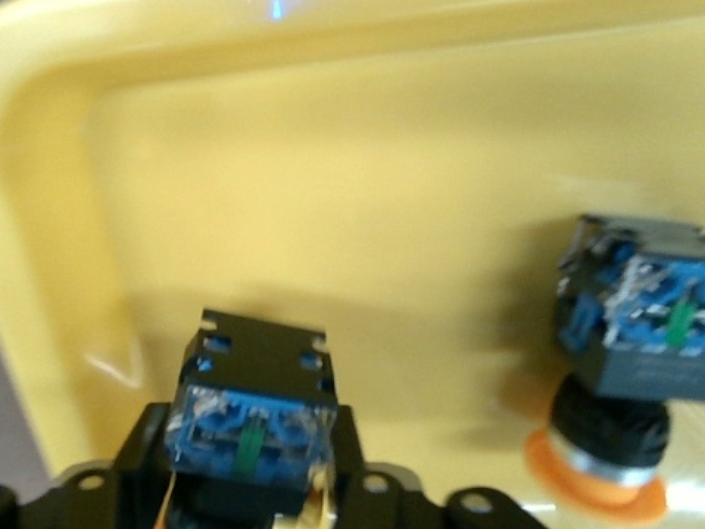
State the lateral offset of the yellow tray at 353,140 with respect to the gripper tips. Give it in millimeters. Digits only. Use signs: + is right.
27
